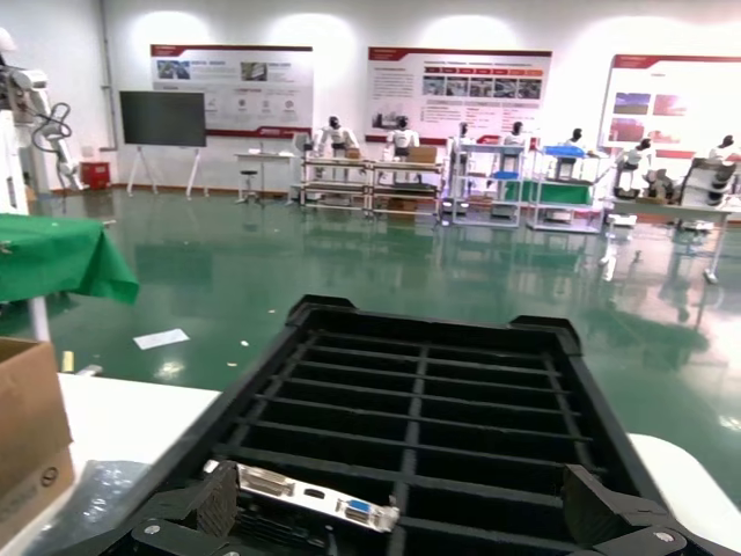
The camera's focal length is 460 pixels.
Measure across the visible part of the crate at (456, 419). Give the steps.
Actual span ≈ 34.0 cm
Edge pixels: (205, 413), (635, 454)
Apparent span = sqrt((635 - 205)^2 + (454 - 413)^2) = 432 px
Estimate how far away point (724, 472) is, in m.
1.765
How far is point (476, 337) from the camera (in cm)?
54.2
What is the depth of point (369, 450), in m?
0.365
